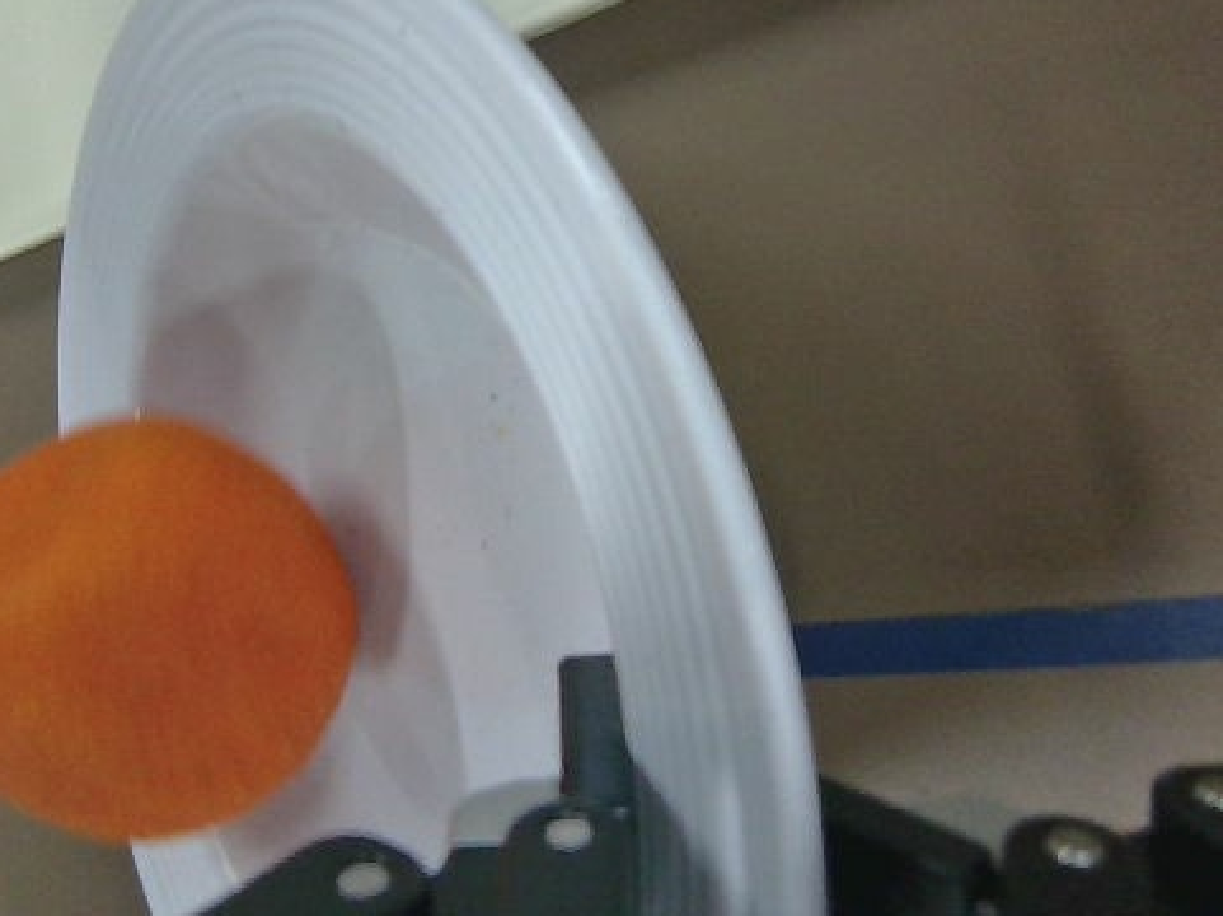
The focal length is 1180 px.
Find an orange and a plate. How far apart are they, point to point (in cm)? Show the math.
Orange: pixel (136, 609), depth ≈ 22.0 cm
Plate: pixel (354, 242), depth ≈ 21.1 cm
Difference across the image ≈ 8.0 cm
Depth difference = 22.0 - 21.1 = 0.9 cm
Distance = √(difference across the image² + depth difference²) = √(8.0² + 0.9²) = 8.1 cm
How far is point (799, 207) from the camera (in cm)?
20.5
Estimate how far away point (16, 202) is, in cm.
31.1
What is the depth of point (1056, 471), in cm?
18.8
